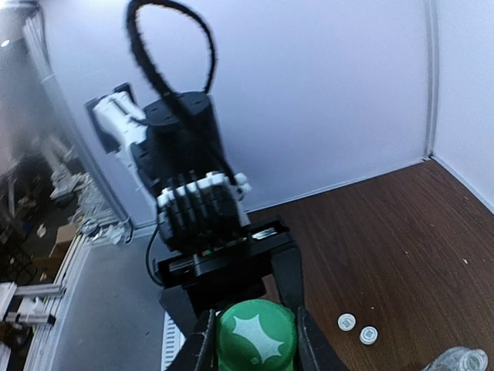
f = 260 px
Query: If the white cap at 347,321 and the green cap at 256,335 were packed into a tray keeping their left-to-right order from the photo, which end would the white cap at 347,321 go in, right or left?
Result: right
Query: Quick one: tapping the green cap at 256,335 to move it nearer the white cap at 347,321. left or right side, as seen in the image?
Result: left
